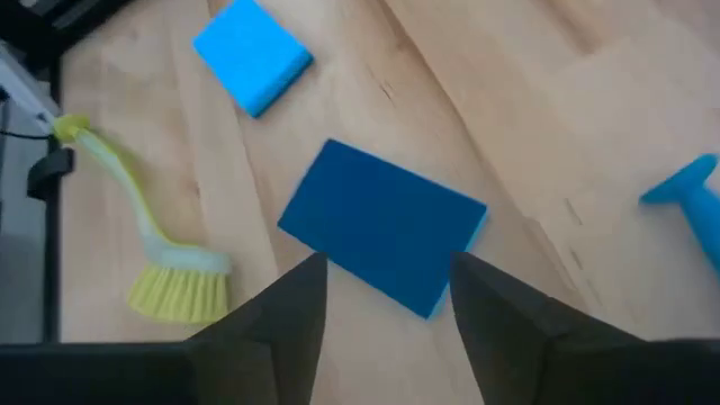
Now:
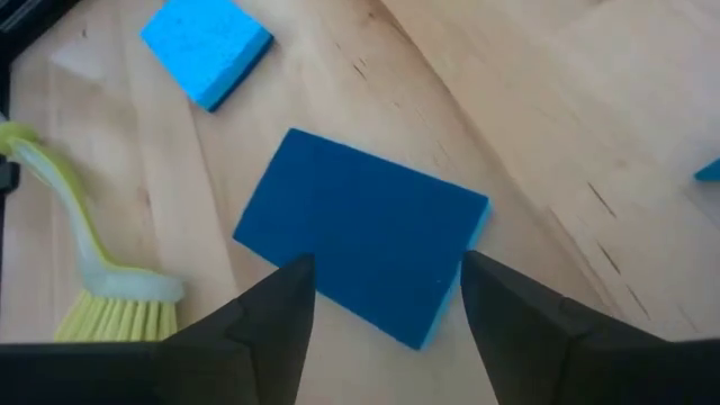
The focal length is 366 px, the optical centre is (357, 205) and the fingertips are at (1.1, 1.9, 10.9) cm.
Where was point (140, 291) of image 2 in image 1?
[196, 265]
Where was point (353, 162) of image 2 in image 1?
[379, 170]
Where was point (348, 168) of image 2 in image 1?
[376, 175]
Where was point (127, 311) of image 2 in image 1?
[191, 279]
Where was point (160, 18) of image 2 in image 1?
[211, 30]
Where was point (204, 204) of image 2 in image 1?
[249, 196]
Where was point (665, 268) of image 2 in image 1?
[615, 267]
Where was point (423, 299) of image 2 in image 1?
[431, 281]
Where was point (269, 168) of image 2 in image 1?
[309, 171]
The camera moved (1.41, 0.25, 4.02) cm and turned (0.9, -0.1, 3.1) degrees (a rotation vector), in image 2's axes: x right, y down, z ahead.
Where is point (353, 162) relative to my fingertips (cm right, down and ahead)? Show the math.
In image 1: (379, 170)
Lens distortion: small
Without the rotation = (379, 170) rotated by (-0.9, 0.1, -3.1) degrees = (378, 175)
Shift in x = 378 − 353 = 25 px
Pixels from centre = 378 − 357 = 21 px
Depth = (focal length × move right − pixels from centre × move ahead) ÷ shift = (366 × 1.41 − 21 × 4.02) ÷ 25 = (516.06 − 84.42) ÷ 25 = 431.64 ÷ 25 = 17.3 cm
Right of the camera = (x − centre x) × depth ÷ focal length = (353 − 357) × 17.3 ÷ 366 = -0.2 cm
Down from the camera = (y − centre y) × depth ÷ focal length = (162 − 205) × 17.3 ÷ 366 = -2.0 cm
From the fingertips = (right, down, depth) − fingertips = (-0.2, -2.0, 17.3) − (1.1, 1.9, 10.9) = (-1.3, -3.9, 6.4) cm
Would closing now pinch that exact spot? no
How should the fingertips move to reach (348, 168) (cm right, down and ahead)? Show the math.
In image 1: (376, 175)
Lens distortion: small
Without the rotation = (376, 175) rotated by (-0.9, 0.1, -3.1) degrees = (375, 180)
Shift in x = 375 − 348 = 27 px
Pixels from centre = 375 − 357 = 18 px
Depth = (focal length × move right − pixels from centre × move ahead) ÷ shift = (366 × 1.41 − 18 × 4.02) ÷ 27 = (516.06 − 72.36) ÷ 27 = 443.7 ÷ 27 = 16.4 cm
Right of the camera = (x − centre x) × depth ÷ focal length = (348 − 357) × 16.4 ÷ 366 = -0.4 cm
Down from the camera = (y − centre y) × depth ÷ focal length = (168 − 205) × 16.4 ÷ 366 = -1.7 cm
From the fingertips = (right, down, depth) − fingertips = (-0.4, -1.7, 16.4) − (1.1, 1.9, 10.9) = (-1.5, -3.6, 5.5) cm
Would closing now pinch that exact spot? no
